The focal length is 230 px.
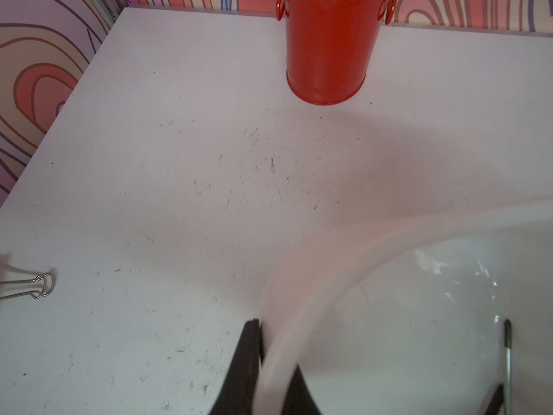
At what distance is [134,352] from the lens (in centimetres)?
19.9

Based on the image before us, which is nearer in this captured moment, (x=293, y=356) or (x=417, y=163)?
(x=293, y=356)

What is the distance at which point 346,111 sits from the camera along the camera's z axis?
0.859 feet

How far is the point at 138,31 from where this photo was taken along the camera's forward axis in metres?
0.333

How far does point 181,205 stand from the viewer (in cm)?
24.0

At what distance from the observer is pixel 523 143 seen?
23.6cm

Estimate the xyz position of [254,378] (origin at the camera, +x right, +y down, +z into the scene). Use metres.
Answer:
(-0.006, 0.044, 0.064)

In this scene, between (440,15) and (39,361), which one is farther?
(440,15)

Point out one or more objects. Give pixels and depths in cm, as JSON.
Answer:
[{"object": "scuffed white tabletop", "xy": [162, 197], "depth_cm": 24.5}]

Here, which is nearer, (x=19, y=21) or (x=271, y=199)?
(x=271, y=199)

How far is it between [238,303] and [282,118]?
0.189 meters

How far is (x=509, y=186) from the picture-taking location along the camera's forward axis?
0.224 meters

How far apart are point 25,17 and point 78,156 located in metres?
0.200

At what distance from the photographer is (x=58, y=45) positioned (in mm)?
326

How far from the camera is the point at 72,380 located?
0.195 m

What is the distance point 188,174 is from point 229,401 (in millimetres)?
226

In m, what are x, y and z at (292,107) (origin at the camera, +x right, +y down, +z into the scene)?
(0.017, -0.109, 0.269)
